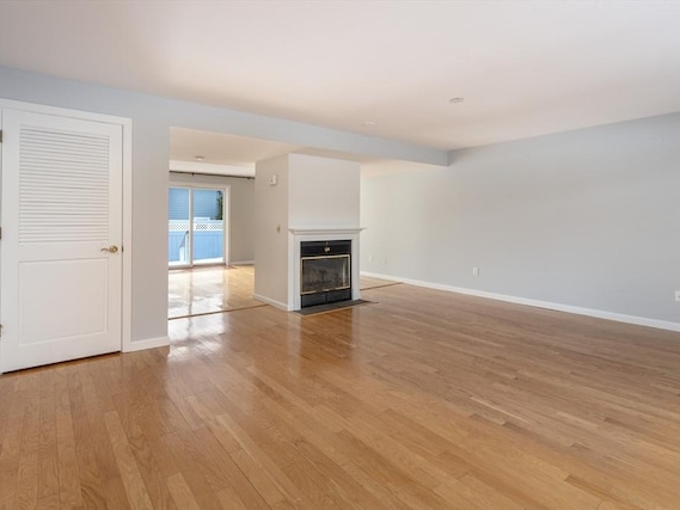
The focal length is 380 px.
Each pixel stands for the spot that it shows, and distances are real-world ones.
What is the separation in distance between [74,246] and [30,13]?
1.74 m

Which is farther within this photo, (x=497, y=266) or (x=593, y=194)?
(x=497, y=266)

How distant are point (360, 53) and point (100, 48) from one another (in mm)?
1790

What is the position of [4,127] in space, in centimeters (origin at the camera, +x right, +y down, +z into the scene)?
(-256, -98, 292)

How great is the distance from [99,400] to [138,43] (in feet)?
7.89

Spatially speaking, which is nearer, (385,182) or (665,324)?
(665,324)

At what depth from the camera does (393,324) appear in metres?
4.55

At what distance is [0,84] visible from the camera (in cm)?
291

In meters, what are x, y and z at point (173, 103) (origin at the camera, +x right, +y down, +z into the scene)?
(-1.60, -1.46, 3.69)

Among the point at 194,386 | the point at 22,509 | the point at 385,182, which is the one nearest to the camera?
the point at 22,509

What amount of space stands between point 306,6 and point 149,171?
2.21 metres

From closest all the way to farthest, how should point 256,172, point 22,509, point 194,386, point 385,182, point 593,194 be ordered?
point 22,509 < point 194,386 < point 593,194 < point 256,172 < point 385,182

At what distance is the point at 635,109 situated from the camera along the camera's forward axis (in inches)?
161

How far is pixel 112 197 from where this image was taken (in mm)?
3396

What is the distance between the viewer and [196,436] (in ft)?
6.92

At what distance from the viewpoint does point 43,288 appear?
10.3 ft

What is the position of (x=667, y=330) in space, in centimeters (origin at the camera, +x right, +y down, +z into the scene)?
(371, 85, 432)

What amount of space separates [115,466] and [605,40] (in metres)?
3.79

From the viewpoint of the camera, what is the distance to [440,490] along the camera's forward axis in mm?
1706

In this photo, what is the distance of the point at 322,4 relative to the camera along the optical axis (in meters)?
2.12

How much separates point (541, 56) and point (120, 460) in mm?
3644

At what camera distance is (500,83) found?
3.29 meters
